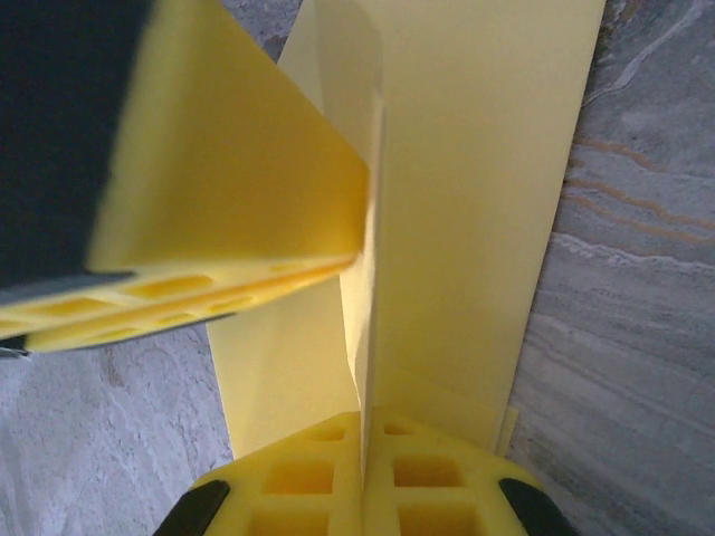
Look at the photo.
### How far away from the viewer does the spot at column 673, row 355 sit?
It's about 7.0cm away.

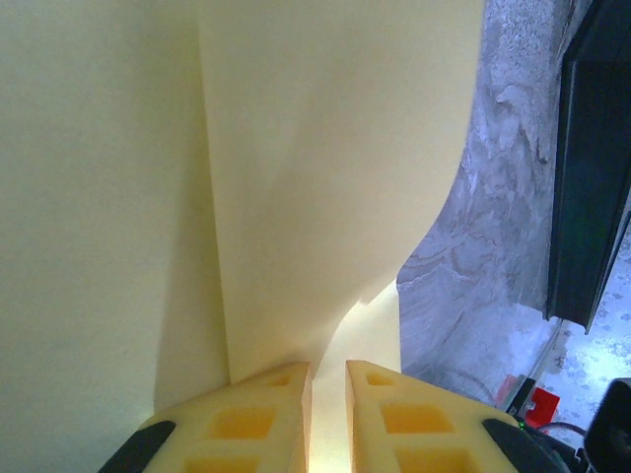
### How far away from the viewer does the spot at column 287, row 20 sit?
It's about 6.3cm away.

